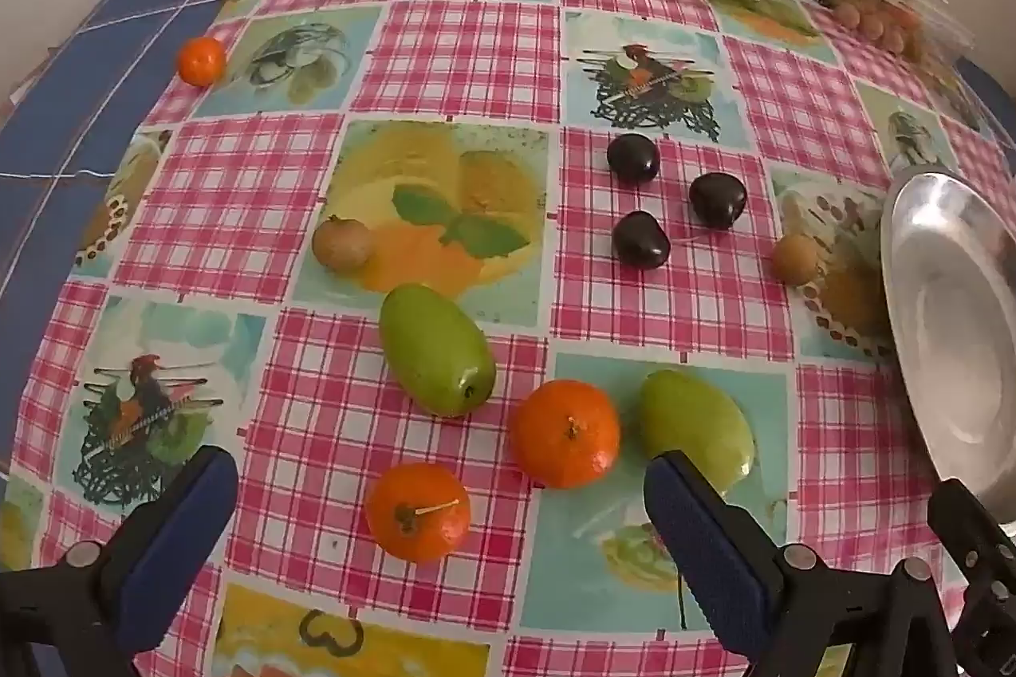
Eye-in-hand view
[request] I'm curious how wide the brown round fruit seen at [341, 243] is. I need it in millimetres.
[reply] 26
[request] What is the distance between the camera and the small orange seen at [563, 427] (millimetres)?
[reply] 156
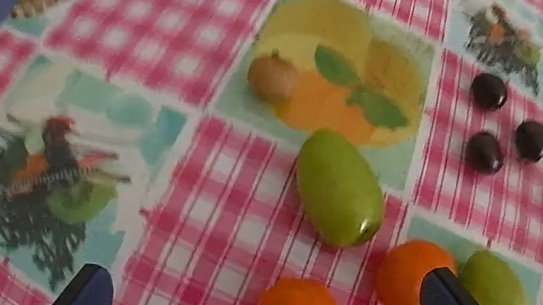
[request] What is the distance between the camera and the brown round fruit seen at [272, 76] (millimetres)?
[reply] 184
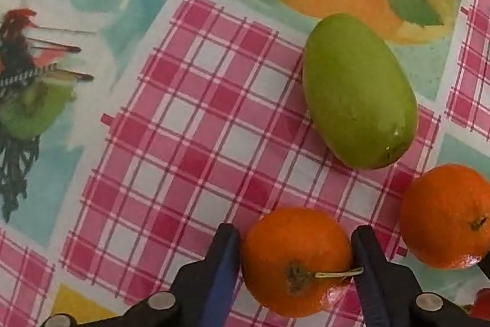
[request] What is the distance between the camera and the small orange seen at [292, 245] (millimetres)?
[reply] 100
